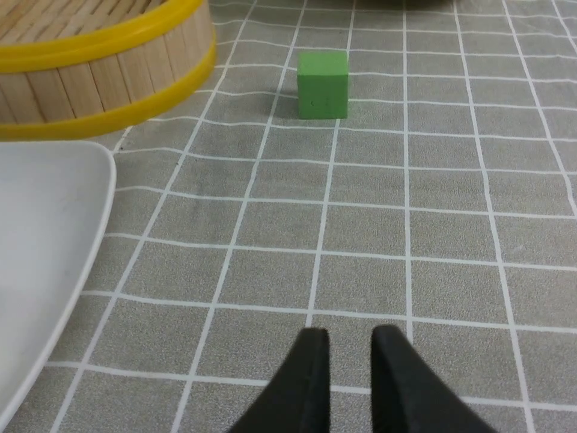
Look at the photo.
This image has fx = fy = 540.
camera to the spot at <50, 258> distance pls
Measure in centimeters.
29.5 cm

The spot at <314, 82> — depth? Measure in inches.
14.9 in

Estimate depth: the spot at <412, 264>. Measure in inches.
11.3 in

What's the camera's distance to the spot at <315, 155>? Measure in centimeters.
36.4 cm

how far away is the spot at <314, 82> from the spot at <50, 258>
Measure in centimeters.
20.1 cm

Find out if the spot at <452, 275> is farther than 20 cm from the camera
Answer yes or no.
Yes

